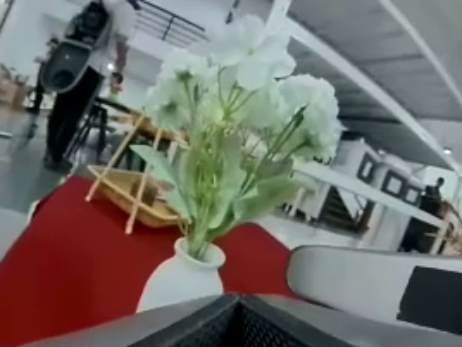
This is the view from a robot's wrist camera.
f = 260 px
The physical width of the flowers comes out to 12.4 cm.
